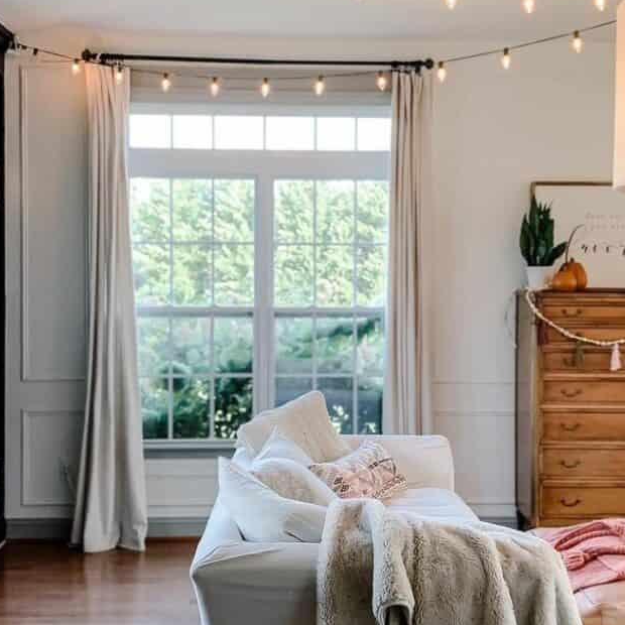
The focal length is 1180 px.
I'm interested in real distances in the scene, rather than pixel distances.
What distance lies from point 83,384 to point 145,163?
125 cm

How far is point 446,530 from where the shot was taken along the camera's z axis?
3.01 meters

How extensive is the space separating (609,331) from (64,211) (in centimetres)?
295

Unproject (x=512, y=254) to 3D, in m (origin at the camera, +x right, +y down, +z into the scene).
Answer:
(1.10, -0.32, 6.49)

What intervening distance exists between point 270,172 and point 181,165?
0.49 meters

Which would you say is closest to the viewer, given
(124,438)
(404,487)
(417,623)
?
(417,623)

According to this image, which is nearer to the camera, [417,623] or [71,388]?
[417,623]

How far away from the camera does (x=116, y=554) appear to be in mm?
6051

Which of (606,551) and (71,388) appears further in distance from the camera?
(71,388)

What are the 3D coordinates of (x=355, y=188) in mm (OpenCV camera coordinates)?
(238, -689, 6572)

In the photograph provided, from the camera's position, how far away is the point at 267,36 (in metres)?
6.41

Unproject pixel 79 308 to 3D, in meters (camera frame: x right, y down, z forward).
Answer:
(-1.27, -0.02, 6.42)

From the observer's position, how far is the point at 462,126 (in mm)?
6500

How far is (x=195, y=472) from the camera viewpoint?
21.3 ft

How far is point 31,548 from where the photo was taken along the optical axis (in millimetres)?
6178

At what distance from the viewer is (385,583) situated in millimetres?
2849

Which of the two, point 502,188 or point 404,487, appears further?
point 502,188

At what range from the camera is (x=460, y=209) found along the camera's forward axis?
21.3ft

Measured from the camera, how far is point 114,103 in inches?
246

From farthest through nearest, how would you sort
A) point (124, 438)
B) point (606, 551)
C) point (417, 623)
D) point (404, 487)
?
1. point (124, 438)
2. point (404, 487)
3. point (606, 551)
4. point (417, 623)

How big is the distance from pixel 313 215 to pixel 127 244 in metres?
1.05

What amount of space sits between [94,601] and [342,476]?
1.35m

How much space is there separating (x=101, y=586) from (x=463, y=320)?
2.44 metres
